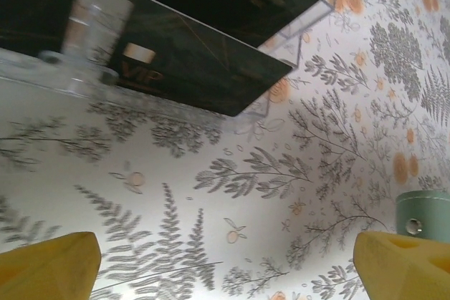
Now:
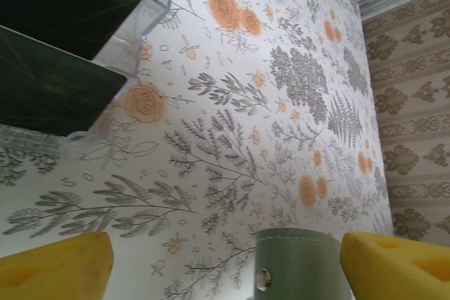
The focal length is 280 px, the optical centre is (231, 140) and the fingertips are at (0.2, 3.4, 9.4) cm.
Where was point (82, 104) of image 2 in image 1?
[251, 89]
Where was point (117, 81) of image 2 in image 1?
[283, 71]
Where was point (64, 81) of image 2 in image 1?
[246, 73]
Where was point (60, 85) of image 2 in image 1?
[242, 75]
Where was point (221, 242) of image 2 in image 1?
[330, 209]
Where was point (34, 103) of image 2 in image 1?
[219, 90]
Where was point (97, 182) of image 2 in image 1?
[245, 152]
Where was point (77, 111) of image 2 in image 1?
[245, 95]
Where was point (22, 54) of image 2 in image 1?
[229, 53]
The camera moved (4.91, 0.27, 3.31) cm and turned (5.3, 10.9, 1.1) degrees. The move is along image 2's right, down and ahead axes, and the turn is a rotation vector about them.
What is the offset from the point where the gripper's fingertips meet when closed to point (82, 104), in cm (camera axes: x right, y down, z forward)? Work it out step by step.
Same point in image 1: (251, 89)
Lens distortion: small
With the camera's turn undone = (251, 89) rotated by (-5.3, -10.9, -1.1) degrees = (197, 115)
Disparity in x = 197 - 82 = 115 px
Pixels from centre = 197 - 231 = -34 px
Depth = (focal length * move right - pixels from centre * move ahead) / disparity = (280 * 4.91 - (-34) * 3.31) / 115 = (1374.8 - (-112.54)) / 115 = 1487.34 / 115 = 12.9 cm
Right of the camera = (x - centre x) * depth / focal length = (82 - 231) * 12.9 / 280 = -6.9 cm
Down from the camera = (y - centre y) * depth / focal length = (104 - 140) * 12.9 / 280 = -1.7 cm
From the fingertips = (right, down, depth) - fingertips = (-6.9, -1.7, 12.9) - (0.2, 3.4, 9.4) = (-7.1, -5.1, 3.5) cm
Would the fingertips close on that exact spot? no
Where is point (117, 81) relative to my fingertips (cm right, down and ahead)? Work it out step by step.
Same point in image 1: (283, 71)
Lens distortion: small
With the camera's turn undone = (283, 71) rotated by (-5.3, -10.9, -1.1) degrees = (228, 98)
Disparity in x = 228 - 117 = 111 px
Pixels from centre = 228 - 231 = -3 px
Depth = (focal length * move right - pixels from centre * move ahead) / disparity = (280 * 4.91 - (-3) * 3.31) / 111 = (1374.8 - (-9.93)) / 111 = 1384.73 / 111 = 12.5 cm
Right of the camera = (x - centre x) * depth / focal length = (117 - 231) * 12.5 / 280 = -5.1 cm
Down from the camera = (y - centre y) * depth / focal length = (81 - 140) * 12.5 / 280 = -2.6 cm
From the fingertips = (right, down, depth) - fingertips = (-5.1, -2.6, 12.5) - (0.2, 3.4, 9.4) = (-5.3, -6.0, 3.1) cm
Would the fingertips close on that exact spot? no
